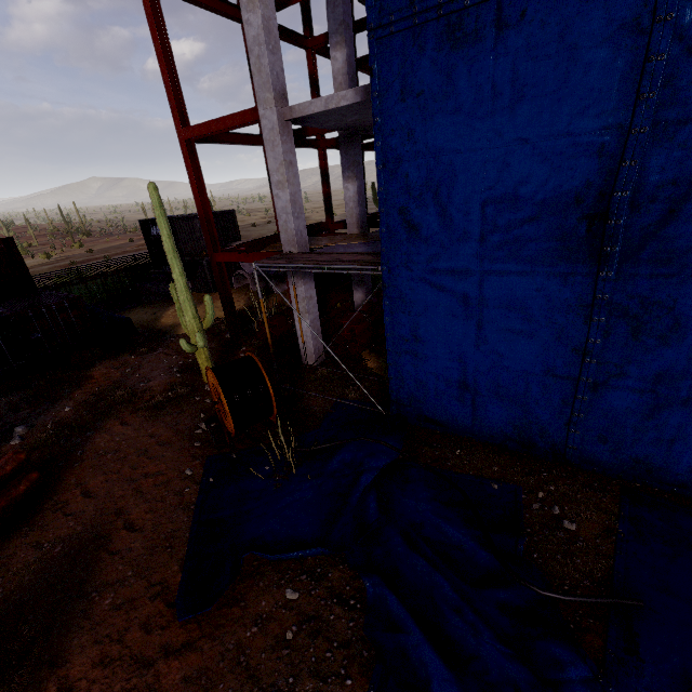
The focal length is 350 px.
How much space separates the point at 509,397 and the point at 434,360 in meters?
1.71

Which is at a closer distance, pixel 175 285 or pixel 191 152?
pixel 175 285

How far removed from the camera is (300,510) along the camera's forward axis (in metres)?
6.73

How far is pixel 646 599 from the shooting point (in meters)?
4.82

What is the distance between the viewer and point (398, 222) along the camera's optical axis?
6.92 meters

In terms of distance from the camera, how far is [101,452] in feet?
29.9

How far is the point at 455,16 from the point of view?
5.20m

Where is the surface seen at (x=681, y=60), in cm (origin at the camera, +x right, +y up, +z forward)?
(413, 352, 426)

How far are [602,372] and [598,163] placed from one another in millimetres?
3409

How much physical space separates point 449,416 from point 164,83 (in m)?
13.1

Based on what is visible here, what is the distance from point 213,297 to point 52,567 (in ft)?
53.0

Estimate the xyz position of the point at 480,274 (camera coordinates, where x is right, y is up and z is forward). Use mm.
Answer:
(2529, 1351, 6500)

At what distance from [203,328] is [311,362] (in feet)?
12.5

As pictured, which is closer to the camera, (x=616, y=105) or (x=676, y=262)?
(x=616, y=105)

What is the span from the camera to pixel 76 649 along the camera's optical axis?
5.03 metres

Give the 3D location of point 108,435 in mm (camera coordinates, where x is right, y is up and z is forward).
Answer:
(-6597, -2479, 9617)

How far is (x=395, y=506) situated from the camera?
6.57 meters

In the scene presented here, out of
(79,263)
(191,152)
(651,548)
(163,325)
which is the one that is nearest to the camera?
(651,548)

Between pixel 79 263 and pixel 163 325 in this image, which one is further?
pixel 79 263

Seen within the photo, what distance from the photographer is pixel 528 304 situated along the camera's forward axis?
20.6 ft

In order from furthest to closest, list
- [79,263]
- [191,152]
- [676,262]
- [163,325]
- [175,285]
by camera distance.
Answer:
[79,263] > [163,325] > [191,152] > [175,285] > [676,262]

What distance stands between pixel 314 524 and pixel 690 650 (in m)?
5.33

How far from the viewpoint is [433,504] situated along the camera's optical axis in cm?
652
